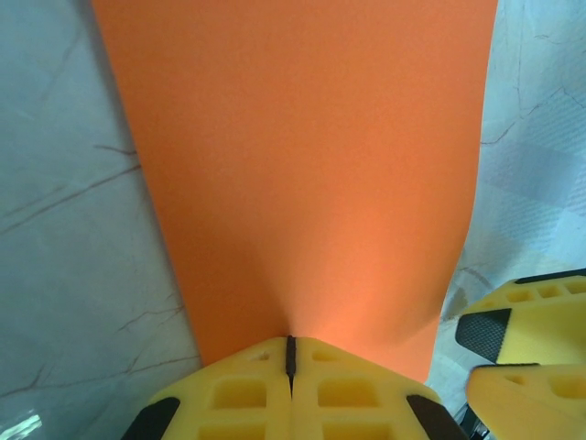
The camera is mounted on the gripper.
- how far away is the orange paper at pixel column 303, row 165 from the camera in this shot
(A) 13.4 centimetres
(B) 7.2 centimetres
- B
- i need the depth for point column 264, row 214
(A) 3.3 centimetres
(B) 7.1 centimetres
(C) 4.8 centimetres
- B
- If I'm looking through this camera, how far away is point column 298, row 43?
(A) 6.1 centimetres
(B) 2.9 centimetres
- A
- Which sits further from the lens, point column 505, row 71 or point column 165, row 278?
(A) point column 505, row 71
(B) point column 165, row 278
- A
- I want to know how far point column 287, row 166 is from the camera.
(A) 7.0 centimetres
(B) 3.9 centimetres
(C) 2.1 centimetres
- A
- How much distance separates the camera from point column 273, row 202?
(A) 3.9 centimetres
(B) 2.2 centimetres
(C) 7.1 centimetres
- C
